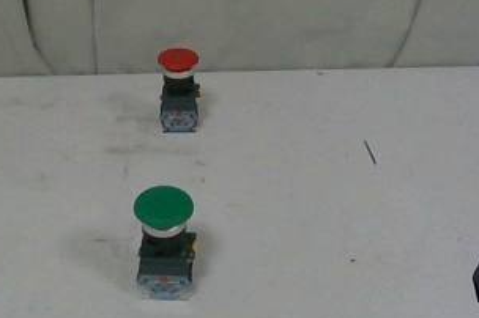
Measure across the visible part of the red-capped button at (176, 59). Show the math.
Actual size ≈ 3.6 cm
Endpoints: (158, 59), (197, 59)
Size in the image = 197 − 158 = 39 px
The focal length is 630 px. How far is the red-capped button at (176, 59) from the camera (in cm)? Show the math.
Distance from the camera = focal length × actual size ÷ size in the image = 630 × 3.6 ÷ 39 = 58.2 cm
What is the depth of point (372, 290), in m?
0.430
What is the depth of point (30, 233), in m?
0.490
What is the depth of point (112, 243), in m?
0.478
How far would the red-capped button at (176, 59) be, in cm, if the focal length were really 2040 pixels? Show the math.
Distance from the camera = focal length × actual size ÷ size in the image = 2040 × 3.6 ÷ 39 = 188.3 cm
